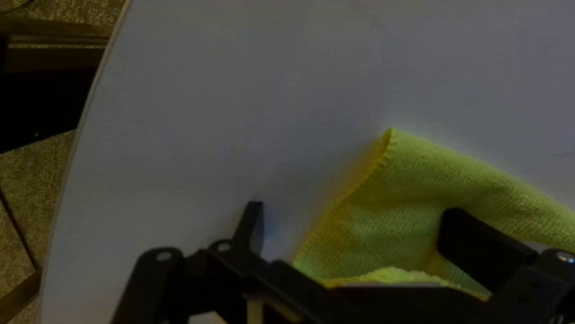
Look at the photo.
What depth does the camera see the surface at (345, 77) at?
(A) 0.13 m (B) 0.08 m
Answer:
A
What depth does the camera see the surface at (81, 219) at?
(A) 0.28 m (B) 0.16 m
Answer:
B
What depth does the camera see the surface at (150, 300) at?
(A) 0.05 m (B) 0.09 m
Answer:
B
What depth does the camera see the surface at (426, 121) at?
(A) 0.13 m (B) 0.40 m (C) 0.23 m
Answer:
A
